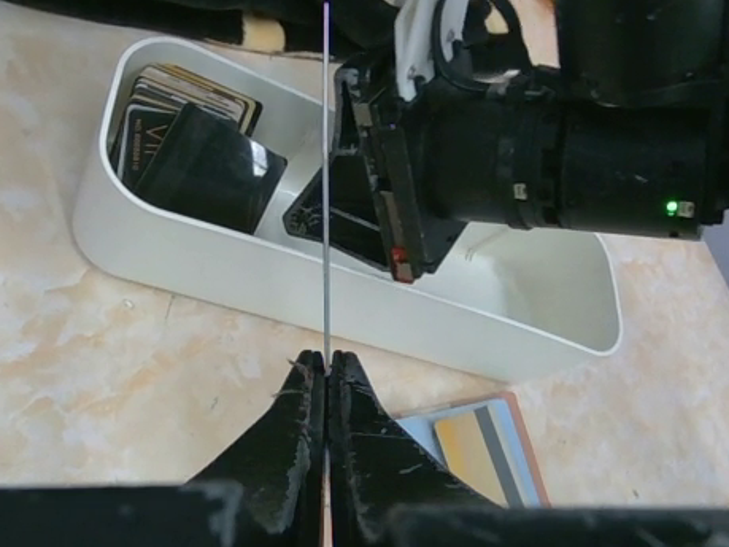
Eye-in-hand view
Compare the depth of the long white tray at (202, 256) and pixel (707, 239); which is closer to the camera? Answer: The long white tray at (202, 256).
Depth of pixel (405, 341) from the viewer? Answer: 41.8 cm.
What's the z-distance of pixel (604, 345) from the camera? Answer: 44.4 cm.
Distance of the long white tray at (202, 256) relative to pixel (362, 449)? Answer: 25.1 cm.
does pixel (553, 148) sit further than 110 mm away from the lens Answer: Yes.
